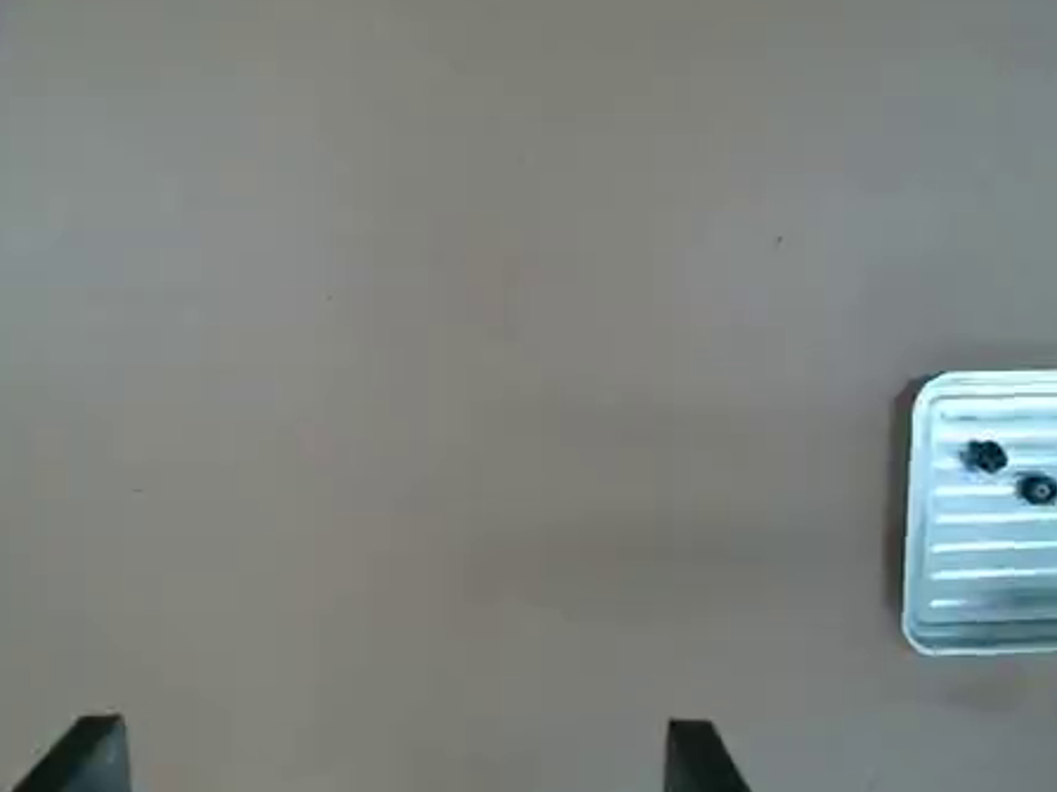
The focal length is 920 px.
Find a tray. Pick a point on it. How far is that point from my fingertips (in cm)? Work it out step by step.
Where the fingertips would meet: at (402, 734), depth ≈ 15.6 cm
Tray: at (1053, 530), depth ≈ 64.5 cm
Ahead = object depth - fingertip depth = 64.5 - 15.6 = 48.9 cm
Right of the fingertips ≈ 43.6 cm
Down from the fingertips ≈ 1.6 cm
Total distance = √(ahead² + right² + down²) = √(48.9² + 43.6² + 1.6²) = 65.5 cm
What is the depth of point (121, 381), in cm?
59.1
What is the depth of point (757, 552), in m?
0.635
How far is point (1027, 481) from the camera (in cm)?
63.8
